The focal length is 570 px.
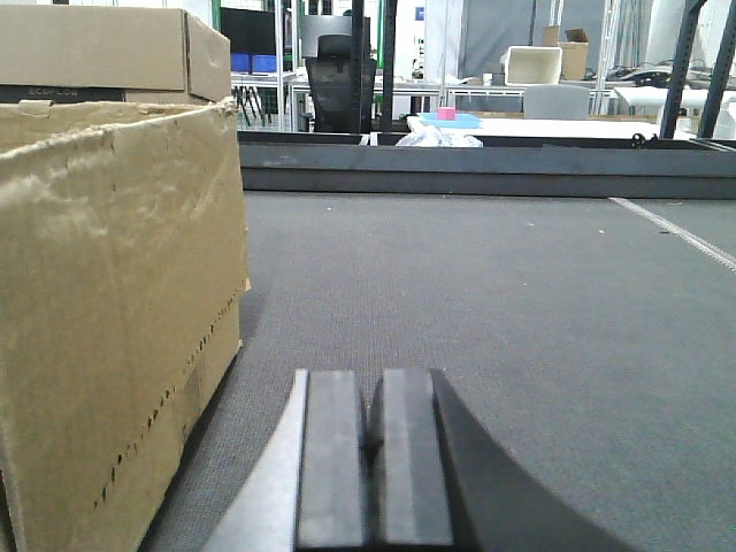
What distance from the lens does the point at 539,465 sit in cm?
34.4

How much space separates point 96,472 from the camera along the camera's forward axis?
215mm

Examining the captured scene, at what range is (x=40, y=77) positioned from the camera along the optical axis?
3.102 ft

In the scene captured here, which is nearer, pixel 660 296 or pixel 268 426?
pixel 268 426

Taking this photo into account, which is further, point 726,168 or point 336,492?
point 726,168

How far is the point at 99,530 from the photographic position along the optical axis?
22.7 cm

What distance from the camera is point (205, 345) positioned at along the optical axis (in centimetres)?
36.0

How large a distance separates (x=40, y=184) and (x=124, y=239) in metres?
0.058

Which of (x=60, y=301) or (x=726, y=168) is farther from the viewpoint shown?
(x=726, y=168)

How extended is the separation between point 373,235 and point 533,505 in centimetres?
71.3

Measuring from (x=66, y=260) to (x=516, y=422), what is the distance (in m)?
0.300

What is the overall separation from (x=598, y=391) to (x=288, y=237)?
467mm

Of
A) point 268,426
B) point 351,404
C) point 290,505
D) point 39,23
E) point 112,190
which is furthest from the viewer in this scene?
point 39,23

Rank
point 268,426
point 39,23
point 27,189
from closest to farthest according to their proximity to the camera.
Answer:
point 27,189 < point 268,426 < point 39,23

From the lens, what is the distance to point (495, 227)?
2.700 feet

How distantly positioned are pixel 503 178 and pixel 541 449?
739mm

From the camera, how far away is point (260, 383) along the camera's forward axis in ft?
1.396

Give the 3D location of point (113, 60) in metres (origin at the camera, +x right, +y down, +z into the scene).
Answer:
(-0.418, -0.325, 0.943)

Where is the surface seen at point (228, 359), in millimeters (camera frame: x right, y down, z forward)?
(-104, 77, 426)

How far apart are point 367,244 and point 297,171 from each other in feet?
1.119

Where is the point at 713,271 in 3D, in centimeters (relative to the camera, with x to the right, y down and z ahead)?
(39.7, 1.7, 65.6)

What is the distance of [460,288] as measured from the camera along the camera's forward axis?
0.605 meters

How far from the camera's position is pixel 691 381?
17.19 inches
